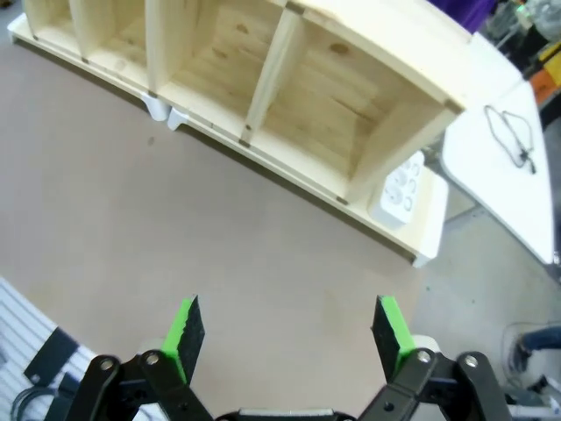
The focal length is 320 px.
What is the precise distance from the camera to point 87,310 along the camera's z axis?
1.350 feet

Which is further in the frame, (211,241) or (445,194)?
(445,194)

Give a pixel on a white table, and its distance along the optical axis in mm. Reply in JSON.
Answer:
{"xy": [499, 188], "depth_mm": 808}

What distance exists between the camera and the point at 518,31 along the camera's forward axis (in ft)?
9.589

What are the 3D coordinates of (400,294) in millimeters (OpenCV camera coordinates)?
(230, 146, 571)

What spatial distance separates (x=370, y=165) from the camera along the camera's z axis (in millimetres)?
474

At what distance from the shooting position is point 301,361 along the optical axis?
48.0 centimetres

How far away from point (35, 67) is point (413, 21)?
0.756 metres

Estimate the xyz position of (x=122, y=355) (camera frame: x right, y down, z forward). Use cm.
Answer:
(-23.8, 20.6, 40.6)

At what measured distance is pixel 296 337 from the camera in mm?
491

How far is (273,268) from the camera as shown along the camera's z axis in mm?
519

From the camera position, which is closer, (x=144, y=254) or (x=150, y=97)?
(x=144, y=254)

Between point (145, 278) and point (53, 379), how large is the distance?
32.7 centimetres

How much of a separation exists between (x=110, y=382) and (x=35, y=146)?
591 millimetres

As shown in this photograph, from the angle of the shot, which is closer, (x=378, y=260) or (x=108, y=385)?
(x=108, y=385)

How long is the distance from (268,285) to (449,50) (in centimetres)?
43.4

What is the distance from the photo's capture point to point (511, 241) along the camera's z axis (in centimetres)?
208.9

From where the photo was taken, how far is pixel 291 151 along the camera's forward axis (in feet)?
1.712

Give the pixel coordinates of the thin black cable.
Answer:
[512, 132]
